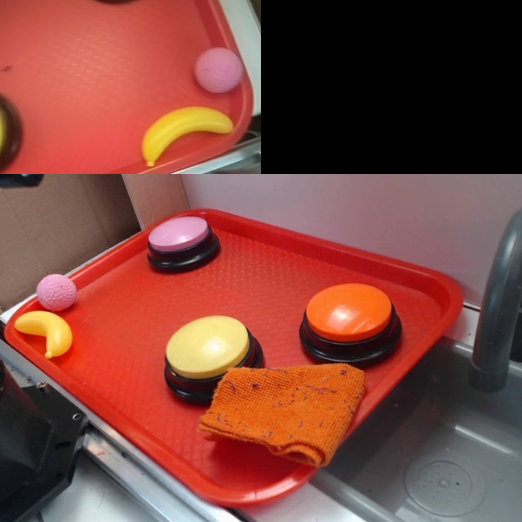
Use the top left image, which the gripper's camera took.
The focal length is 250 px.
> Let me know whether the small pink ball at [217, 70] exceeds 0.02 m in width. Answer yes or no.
Yes.
